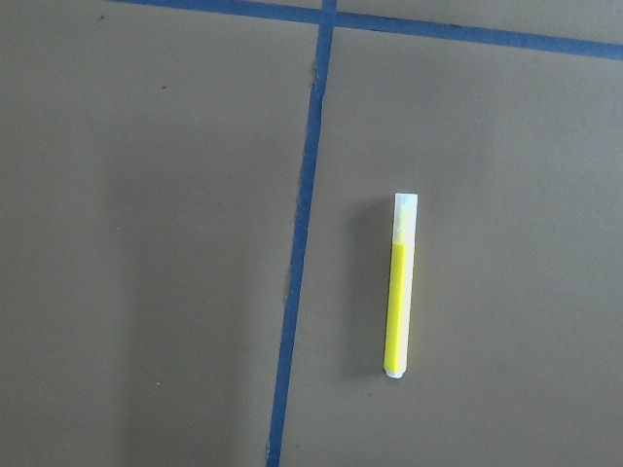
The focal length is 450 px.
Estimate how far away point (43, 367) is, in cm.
33.8
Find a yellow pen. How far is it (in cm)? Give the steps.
Pixel: (400, 293)
Edge pixels: (394, 378), (406, 193)
Span in pixels = √((406 - 394)² + (378 - 193)²) = 185 px
Real span ≈ 13.3 cm
Distance from the camera = focal length · real span / span in pixels = 450 · 13.3 / 185 = 32.4 cm
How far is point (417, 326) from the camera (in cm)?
33.0
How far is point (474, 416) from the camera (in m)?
0.334
